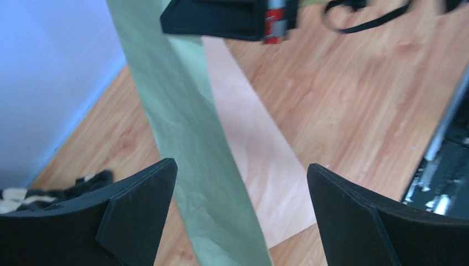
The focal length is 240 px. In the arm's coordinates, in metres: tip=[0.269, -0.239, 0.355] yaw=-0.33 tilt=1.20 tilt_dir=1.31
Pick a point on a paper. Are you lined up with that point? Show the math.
Paper: at (272, 171)
Spot straight below the gripper: (273, 199)
Offset right in the picture ~ 0.001 m
Offset up in the picture ~ 0.055 m
Picture right, in the arm's axes = (cos(yaw), sin(yaw)) = (cos(-0.33), sin(-0.33)) = (0.946, -0.324)
Picture up, in the arm's axes = (-sin(yaw), cos(yaw)) = (0.324, 0.946)
Move = offset right * picture right + offset up * picture up = 0.001 * (0.946, -0.324) + 0.055 * (0.324, 0.946) = (0.019, 0.052) m
New position = tip + move = (0.269, -0.239) + (0.019, 0.052) = (0.288, -0.187) m
Length of the move = sqrt(0.019**2 + 0.052**2) = 0.055 m
Lined up (within 0.02 m)? 0.055 >= 0.02, so no
